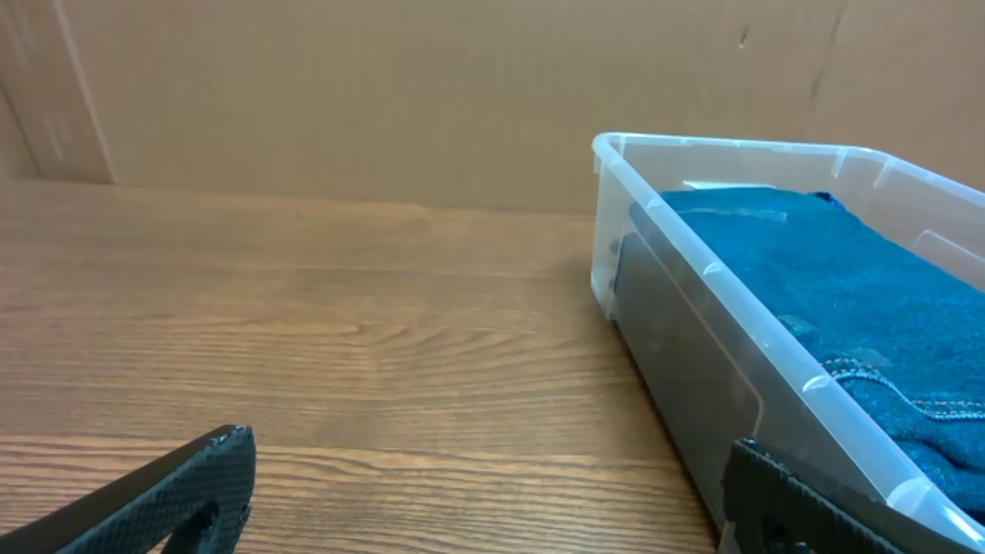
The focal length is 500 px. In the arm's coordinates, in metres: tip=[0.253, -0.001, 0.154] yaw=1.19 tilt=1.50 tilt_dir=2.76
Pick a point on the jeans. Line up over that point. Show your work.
Jeans: at (881, 314)
Going straight down, the gripper lands: below the image
Error right in the image ~ 0.203 m
Error up in the image ~ 0.145 m
Image right, in the arm's axes = (cos(yaw), sin(yaw)) = (cos(1.19), sin(1.19)) = (0.372, 0.928)
Image up, in the arm's axes = (-sin(yaw), cos(yaw)) = (-0.928, 0.372)
Move = error right * image right + error up * image up = 0.203 * (0.372, 0.928) + 0.145 * (-0.928, 0.372) = (-0.059, 0.242) m
Target = tip + move = (0.253, -0.001) + (-0.059, 0.242) = (0.194, 0.241) m
Distance to move = sqrt((-0.059)**2 + 0.242**2) = 0.249 m
Lined up before the move (within 0.02 m)? 0.249 >= 0.02, so no
